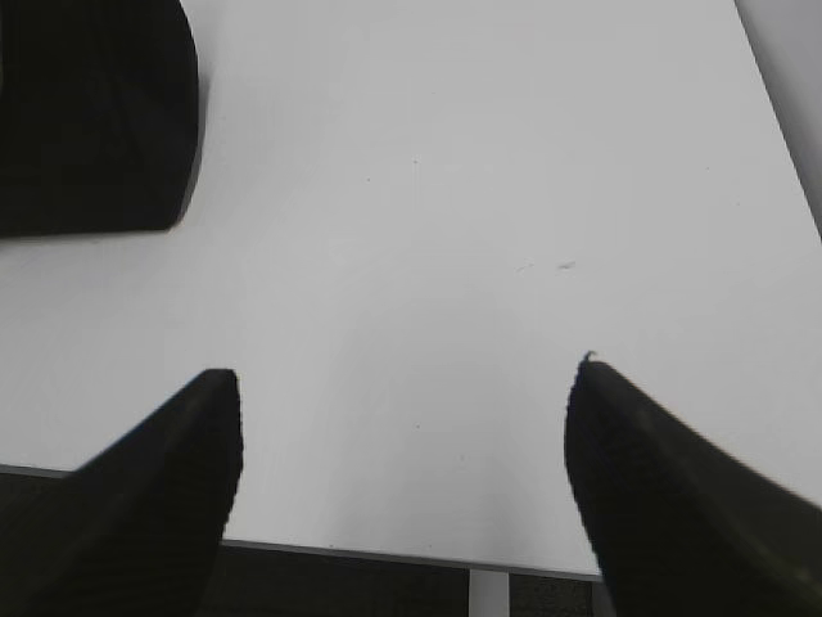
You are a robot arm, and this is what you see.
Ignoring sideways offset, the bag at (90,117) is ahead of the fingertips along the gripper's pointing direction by 23cm.
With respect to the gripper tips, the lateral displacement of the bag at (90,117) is 15cm left.
